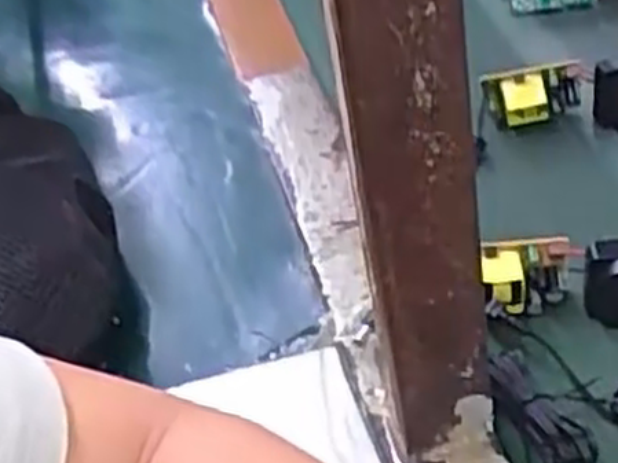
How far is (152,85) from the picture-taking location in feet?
2.613

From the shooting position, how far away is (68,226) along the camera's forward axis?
0.561 m

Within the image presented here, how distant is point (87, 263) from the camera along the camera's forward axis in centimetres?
55.4

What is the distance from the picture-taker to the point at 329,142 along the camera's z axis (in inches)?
26.25

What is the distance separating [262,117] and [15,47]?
0.771 feet

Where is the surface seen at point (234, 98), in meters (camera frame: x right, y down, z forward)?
(-0.047, -0.088, 0.732)

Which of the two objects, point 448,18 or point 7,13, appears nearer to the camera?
point 448,18

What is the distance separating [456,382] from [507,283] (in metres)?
0.089

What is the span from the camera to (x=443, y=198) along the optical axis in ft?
1.234

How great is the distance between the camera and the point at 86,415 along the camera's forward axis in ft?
1.211

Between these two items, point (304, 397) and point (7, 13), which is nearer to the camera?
point (304, 397)

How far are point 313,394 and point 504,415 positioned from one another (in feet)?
0.293

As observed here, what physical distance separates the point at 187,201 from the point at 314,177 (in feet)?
0.285

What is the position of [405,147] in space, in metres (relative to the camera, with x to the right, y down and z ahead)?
(0.032, -0.028, 0.358)

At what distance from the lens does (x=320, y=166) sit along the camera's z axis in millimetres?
648

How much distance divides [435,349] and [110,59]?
495mm

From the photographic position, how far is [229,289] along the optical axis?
58.5 centimetres

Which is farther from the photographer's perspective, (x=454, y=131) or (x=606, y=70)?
(x=606, y=70)

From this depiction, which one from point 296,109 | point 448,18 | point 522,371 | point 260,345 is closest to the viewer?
point 448,18

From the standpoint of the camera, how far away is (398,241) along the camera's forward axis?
38.9 cm

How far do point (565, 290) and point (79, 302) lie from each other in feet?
0.811

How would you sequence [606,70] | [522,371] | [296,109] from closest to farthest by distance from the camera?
[522,371]
[606,70]
[296,109]

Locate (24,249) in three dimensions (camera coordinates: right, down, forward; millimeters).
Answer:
(-139, 10, 561)
